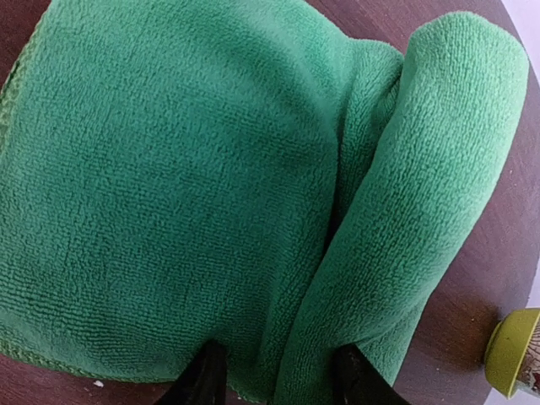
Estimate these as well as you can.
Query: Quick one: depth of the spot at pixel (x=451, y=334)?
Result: Roughly 0.187 m.
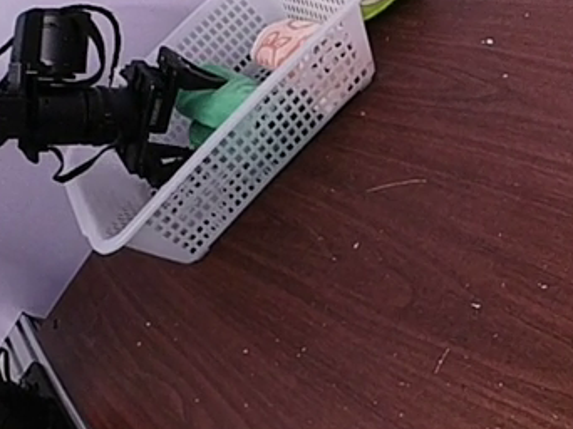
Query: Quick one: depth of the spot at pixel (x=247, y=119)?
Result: Roughly 0.488 m.
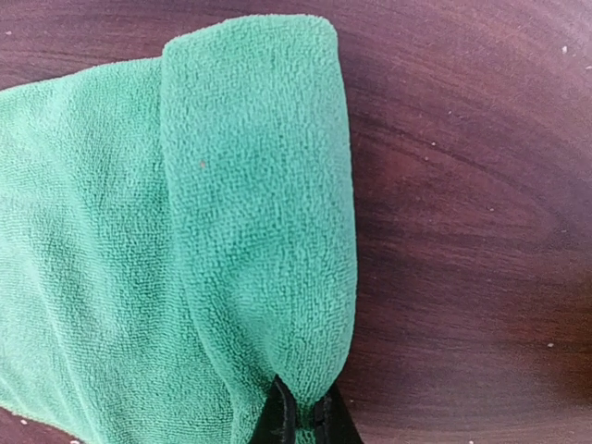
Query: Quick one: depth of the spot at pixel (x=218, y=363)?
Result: Roughly 0.084 m.
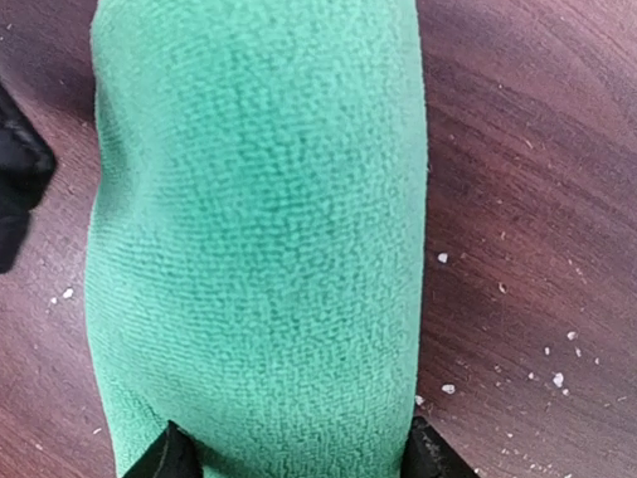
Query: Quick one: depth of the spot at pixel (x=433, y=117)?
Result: Roughly 0.123 m.
